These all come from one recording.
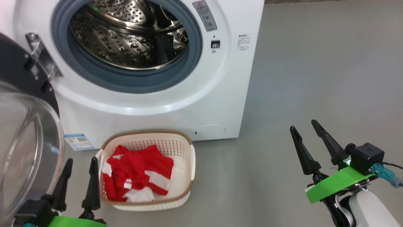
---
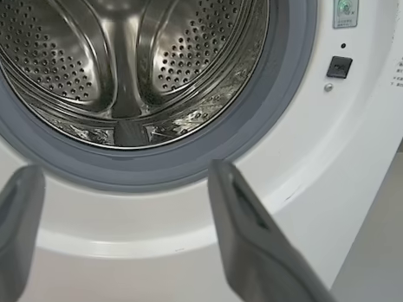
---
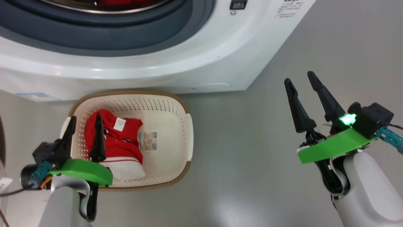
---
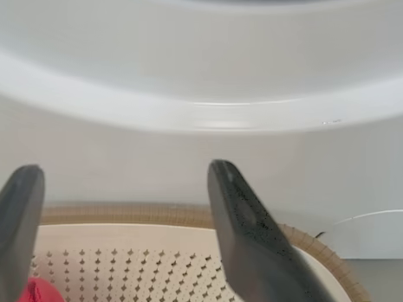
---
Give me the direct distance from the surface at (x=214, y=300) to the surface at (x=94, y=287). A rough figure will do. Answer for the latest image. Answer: 9 centimetres.
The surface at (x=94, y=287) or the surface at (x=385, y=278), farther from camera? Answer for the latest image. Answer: The surface at (x=385, y=278).
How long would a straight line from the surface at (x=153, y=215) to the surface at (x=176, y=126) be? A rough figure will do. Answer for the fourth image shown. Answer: 8 centimetres.
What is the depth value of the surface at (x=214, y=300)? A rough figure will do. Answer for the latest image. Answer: 35 centimetres.
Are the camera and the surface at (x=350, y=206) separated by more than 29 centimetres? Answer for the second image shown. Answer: Yes.
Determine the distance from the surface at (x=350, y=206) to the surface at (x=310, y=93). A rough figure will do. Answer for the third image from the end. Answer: 14 centimetres.
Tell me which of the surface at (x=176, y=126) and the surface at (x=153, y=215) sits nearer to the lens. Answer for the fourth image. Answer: The surface at (x=176, y=126).
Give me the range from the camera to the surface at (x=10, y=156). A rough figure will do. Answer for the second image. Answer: 38 centimetres.
